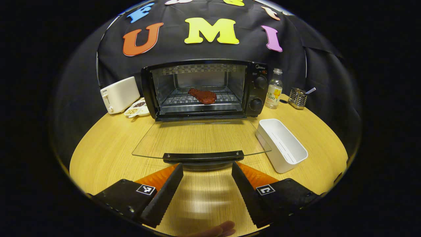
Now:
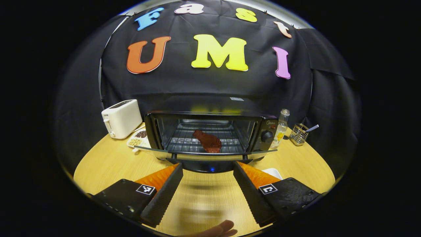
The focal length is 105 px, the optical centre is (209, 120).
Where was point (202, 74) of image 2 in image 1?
[195, 48]
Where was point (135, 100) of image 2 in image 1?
[132, 77]
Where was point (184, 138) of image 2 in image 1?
[180, 97]
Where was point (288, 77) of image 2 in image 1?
[280, 50]
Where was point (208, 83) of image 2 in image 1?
[202, 55]
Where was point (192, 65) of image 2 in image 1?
[185, 41]
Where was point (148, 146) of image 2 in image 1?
[145, 111]
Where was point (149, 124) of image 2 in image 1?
[144, 77]
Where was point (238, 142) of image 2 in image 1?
[234, 97]
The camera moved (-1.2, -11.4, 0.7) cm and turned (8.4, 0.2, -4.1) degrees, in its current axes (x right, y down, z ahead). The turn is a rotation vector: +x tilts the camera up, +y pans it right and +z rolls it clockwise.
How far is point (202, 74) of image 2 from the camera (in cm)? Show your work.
In image 1: (195, 48)
Lens distortion: too large to triangulate
Depth ≈ 51.8 cm
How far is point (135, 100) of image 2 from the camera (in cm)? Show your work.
In image 1: (132, 77)
Lens distortion: too large to triangulate
Depth ≈ 45.8 cm
